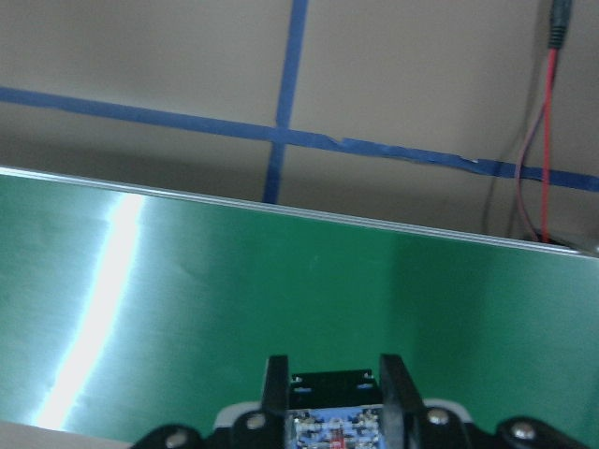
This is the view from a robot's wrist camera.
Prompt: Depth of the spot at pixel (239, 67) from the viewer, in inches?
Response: Somewhere near 11.4 inches.

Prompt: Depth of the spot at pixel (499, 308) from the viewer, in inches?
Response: Somewhere near 9.2 inches.

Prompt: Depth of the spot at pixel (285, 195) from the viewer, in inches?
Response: Somewhere near 11.9 inches.

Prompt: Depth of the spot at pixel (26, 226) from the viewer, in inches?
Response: Somewhere near 9.6 inches.

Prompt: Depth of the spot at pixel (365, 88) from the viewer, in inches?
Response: Somewhere near 11.3 inches.

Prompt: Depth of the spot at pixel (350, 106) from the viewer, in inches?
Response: Somewhere near 11.4 inches.

